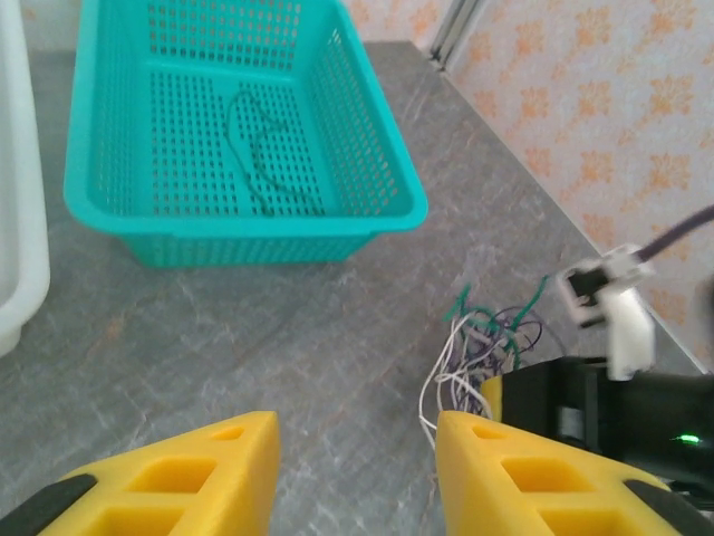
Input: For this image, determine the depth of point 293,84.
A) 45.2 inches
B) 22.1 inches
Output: B)
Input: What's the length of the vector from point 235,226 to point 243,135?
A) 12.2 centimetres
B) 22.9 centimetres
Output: B)
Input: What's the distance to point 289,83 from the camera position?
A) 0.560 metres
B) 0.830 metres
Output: A)
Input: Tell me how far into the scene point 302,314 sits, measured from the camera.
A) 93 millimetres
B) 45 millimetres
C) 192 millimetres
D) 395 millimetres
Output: D)
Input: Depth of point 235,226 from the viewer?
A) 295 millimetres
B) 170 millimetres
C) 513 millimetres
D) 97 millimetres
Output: A)
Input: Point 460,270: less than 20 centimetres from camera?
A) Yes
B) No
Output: B)
